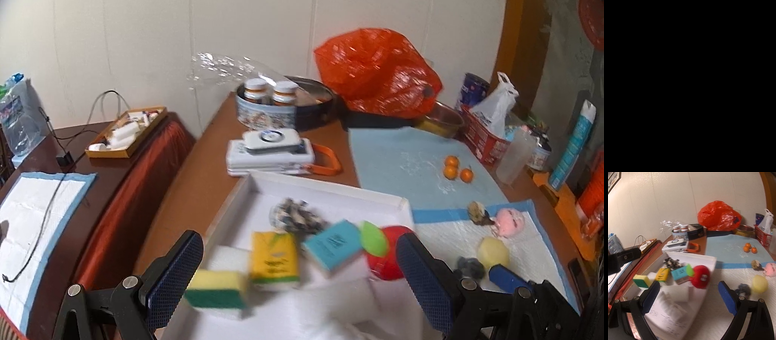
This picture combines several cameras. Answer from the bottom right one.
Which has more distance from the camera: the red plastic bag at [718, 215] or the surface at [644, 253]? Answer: the surface at [644, 253]
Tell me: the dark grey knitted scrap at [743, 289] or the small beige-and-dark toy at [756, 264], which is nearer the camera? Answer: the dark grey knitted scrap
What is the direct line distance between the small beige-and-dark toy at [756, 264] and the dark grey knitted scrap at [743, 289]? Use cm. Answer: about 14.6 cm
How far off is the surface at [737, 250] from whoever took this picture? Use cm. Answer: about 37.8 cm
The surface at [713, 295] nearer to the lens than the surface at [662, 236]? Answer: yep
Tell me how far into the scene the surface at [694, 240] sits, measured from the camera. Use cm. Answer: about 54.5 cm
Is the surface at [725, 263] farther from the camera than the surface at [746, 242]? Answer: nope
